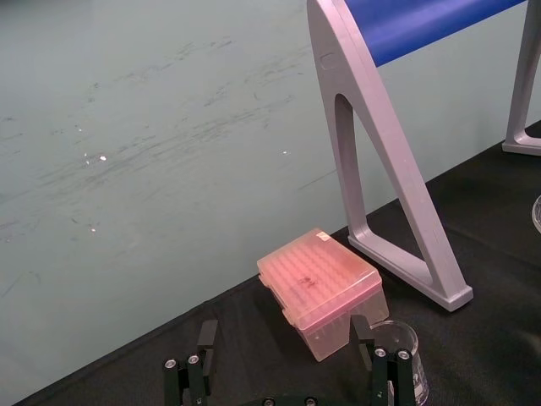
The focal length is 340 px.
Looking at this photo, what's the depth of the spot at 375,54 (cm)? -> 26.7 cm
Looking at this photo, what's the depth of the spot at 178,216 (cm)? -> 68.0 cm
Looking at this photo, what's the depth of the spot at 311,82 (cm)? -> 68.0 cm
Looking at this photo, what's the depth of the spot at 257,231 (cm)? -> 74.0 cm
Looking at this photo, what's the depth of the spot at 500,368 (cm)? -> 21.7 cm
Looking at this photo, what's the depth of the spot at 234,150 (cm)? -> 67.4 cm
